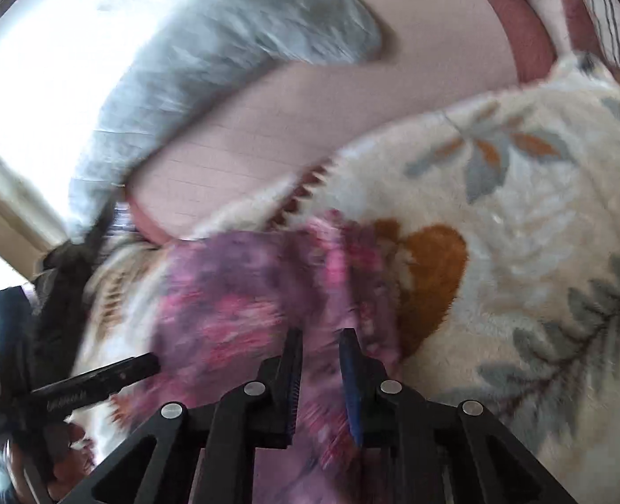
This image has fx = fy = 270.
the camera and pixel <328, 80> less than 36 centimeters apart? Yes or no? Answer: Yes
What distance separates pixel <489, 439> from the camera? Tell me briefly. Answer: The camera is 4.9 centimeters from pixel <489, 439>.
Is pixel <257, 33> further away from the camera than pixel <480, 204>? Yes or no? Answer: Yes
